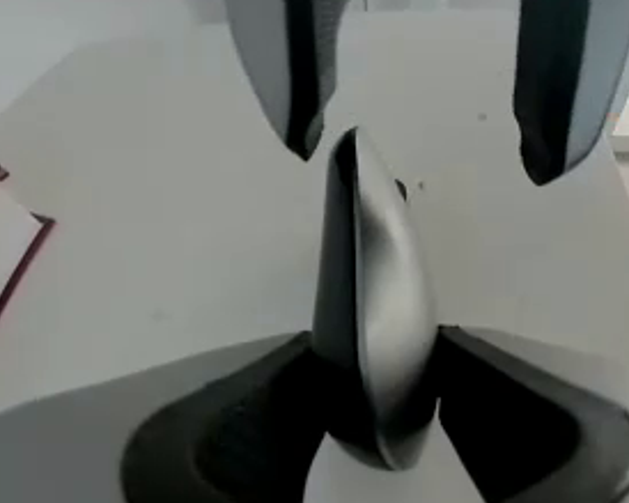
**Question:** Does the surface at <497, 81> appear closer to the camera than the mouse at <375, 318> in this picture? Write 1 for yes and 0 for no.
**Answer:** 0

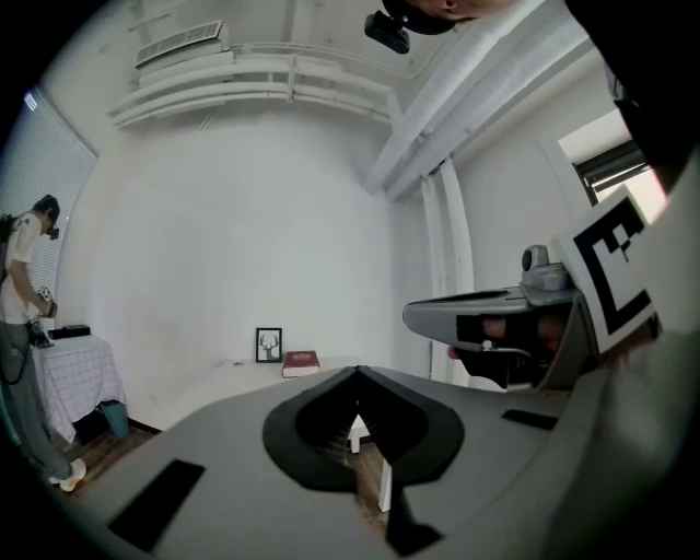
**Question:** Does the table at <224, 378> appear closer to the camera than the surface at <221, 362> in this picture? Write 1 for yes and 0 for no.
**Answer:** 1

